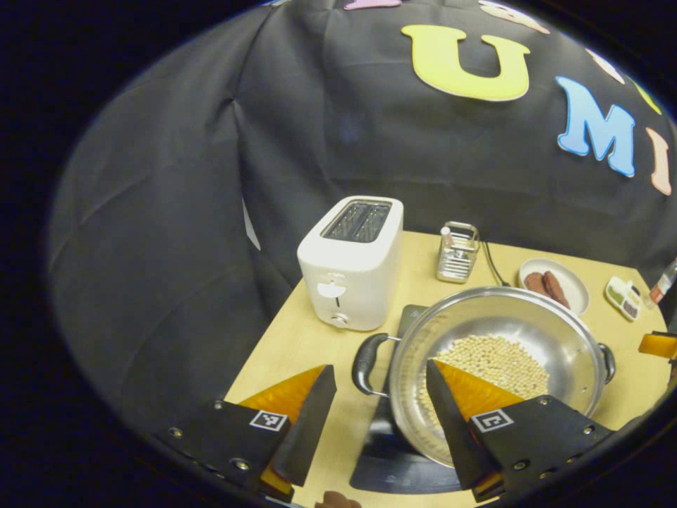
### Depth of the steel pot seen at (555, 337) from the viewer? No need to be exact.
roughly 0.18 m

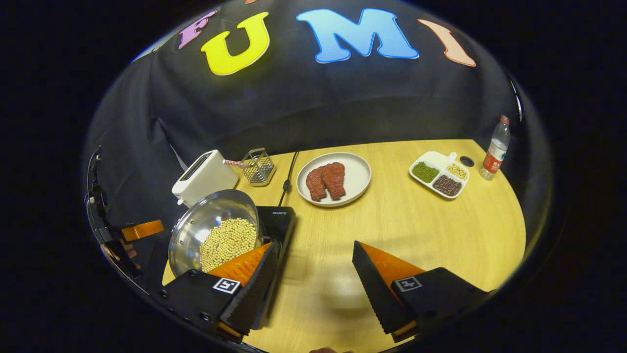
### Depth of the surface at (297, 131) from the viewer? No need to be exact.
roughly 0.59 m

